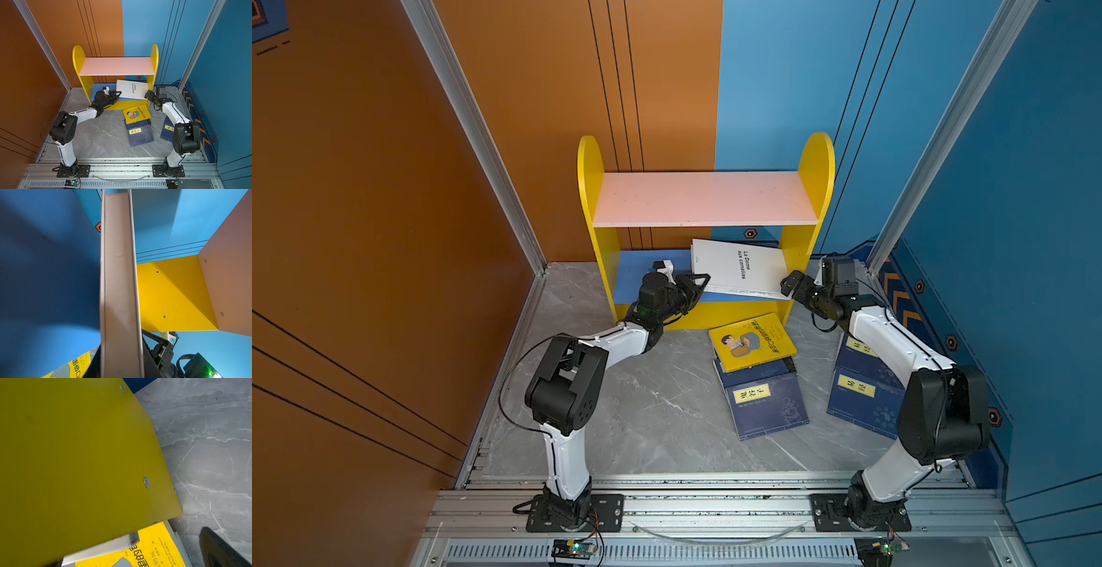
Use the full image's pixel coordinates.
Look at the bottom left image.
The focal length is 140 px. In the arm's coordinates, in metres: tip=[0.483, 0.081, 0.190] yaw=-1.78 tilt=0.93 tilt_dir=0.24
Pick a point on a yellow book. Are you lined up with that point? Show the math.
Yellow book: pixel (142, 559)
Spot straight below the gripper: (181, 517)
Error right in the image ≈ -0.058 m
Error up in the image ≈ -0.055 m
Image right, in the arm's axes = (cos(yaw), sin(yaw)) = (cos(-1.78), sin(-1.78)) = (-0.208, -0.978)
Image up, in the arm's axes = (-sin(yaw), cos(yaw)) = (0.978, -0.208)
Move = error right * image right + error up * image up = -0.058 * (-0.208, -0.978) + (-0.055) * (0.978, -0.208) = (-0.042, 0.068) m
New position = tip + move = (0.483, 0.081) + (-0.042, 0.068) = (0.441, 0.149) m
Length of the move = sqrt((-0.042)^2 + 0.068^2) = 0.080 m
Lined up (within 0.02 m)? 0.080 >= 0.02, so no
